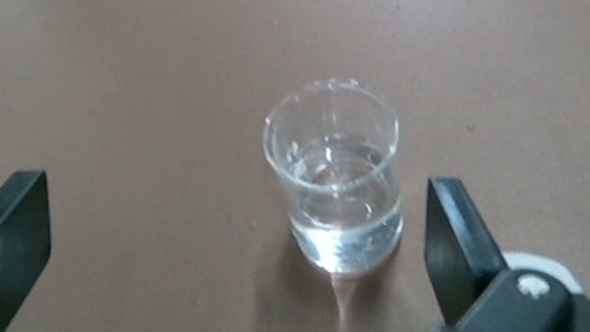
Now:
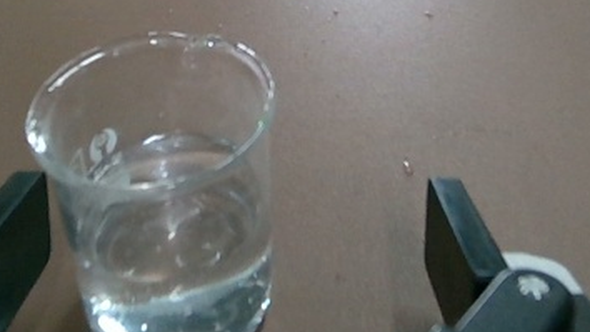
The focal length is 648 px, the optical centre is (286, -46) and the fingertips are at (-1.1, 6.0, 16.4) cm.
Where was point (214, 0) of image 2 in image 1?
[304, 9]
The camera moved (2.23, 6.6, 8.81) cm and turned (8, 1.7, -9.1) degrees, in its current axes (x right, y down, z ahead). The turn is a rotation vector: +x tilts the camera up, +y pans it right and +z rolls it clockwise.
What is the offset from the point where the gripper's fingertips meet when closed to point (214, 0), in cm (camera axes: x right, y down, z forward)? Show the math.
Match in image 1: (304, 9)
Lens distortion: small
With the camera's turn undone = (304, 9) rotated by (-8, -1.7, 9.1) degrees = (269, 102)
Parallax in y = 102 − 0 = 102 px
Pixels from centre = 102 − (-46) = 148 px
Depth = (focal length × move down − pixels from centre × move ahead) ÷ parallax = (648 × 6.6 − 148 × 8.81) ÷ 102 = (4276.8 − 1303.88) ÷ 102 = 2972.92 ÷ 102 = 29.1 cm
Right of the camera = (x − centre x) × depth ÷ focal length = (214 − 286) × 29.1 ÷ 648 = -3.2 cm
Down from the camera = (y − centre y) × depth ÷ focal length = (0 − (-46)) × 29.1 ÷ 648 = 2.1 cm
Offset = (right, down, depth) − fingertips = (-3.2, 2.1, 29.1) − (-1.1, 6.0, 16.4) = (-2.1, -3.9, 12.7) cm
Between the fingers? no
